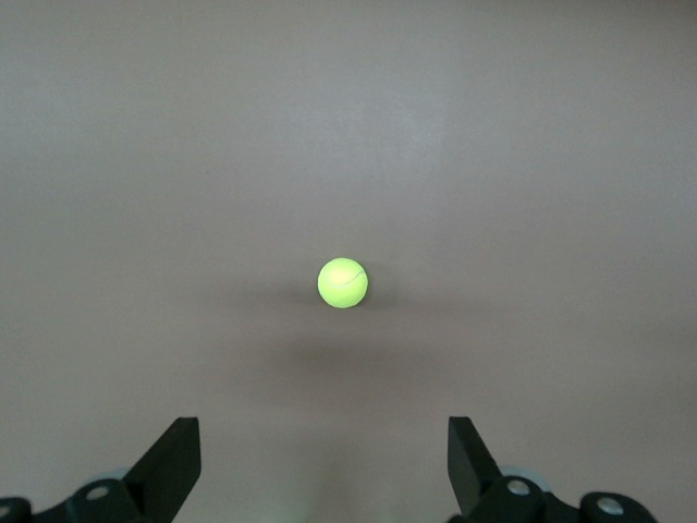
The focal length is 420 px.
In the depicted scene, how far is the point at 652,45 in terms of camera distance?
0.514 metres

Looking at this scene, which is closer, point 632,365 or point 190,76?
point 190,76

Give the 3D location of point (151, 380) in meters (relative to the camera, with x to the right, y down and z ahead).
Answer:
(-0.301, 0.172, 0.631)

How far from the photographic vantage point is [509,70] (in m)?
0.527

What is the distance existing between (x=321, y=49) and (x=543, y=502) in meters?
0.552

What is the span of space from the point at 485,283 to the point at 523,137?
0.646 feet

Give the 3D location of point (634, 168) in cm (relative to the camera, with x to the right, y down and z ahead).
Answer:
(36.5, -12.6, 54.1)

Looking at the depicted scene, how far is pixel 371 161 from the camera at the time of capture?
1.826ft

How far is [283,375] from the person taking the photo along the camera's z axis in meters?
0.619

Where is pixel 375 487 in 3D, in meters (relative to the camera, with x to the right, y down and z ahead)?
(0.036, 0.341, 0.647)

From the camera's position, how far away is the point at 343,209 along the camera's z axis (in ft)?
1.871

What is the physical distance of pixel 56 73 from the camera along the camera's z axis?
557 millimetres

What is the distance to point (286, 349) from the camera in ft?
2.004

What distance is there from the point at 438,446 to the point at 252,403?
28.5 centimetres

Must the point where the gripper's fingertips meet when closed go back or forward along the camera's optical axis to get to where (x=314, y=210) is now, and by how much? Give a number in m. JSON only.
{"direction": "forward", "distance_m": 0.408}

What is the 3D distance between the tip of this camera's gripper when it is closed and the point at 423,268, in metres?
0.433

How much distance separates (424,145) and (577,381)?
0.398m

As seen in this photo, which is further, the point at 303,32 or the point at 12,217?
the point at 12,217

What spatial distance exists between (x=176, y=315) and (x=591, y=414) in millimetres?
618

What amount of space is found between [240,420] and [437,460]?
11.93 inches

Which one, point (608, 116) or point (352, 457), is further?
point (352, 457)

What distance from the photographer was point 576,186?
54.9 centimetres

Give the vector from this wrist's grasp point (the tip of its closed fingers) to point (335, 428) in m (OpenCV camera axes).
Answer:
(-0.014, 0.181, 0.466)

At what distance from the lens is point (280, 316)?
602 mm

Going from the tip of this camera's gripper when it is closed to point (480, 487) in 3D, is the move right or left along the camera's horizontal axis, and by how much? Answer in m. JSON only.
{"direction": "right", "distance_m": 0.045}
